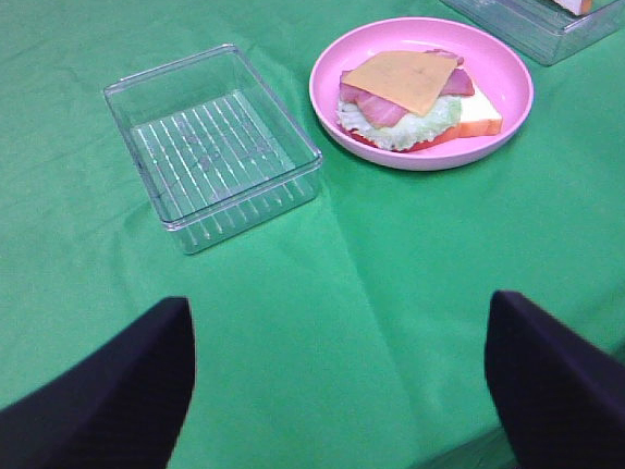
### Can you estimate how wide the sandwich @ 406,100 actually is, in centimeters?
About 14.2 cm.

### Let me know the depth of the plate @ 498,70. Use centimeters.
About 54.1 cm.

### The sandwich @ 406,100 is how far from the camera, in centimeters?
About 47.5 cm.

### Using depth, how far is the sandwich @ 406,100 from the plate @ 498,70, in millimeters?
About 126 mm.

